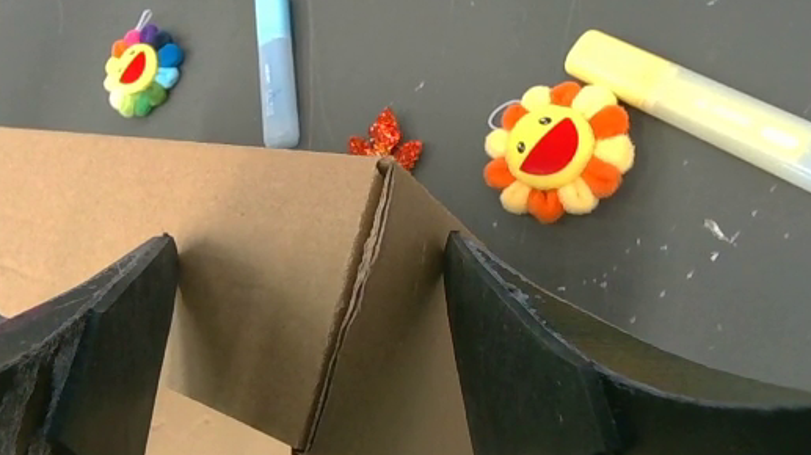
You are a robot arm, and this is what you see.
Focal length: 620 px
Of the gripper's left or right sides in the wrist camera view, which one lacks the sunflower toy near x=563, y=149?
left
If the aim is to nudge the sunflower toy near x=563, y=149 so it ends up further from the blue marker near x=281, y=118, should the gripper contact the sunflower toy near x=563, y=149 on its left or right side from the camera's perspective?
left
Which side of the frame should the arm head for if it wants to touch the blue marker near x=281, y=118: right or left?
left
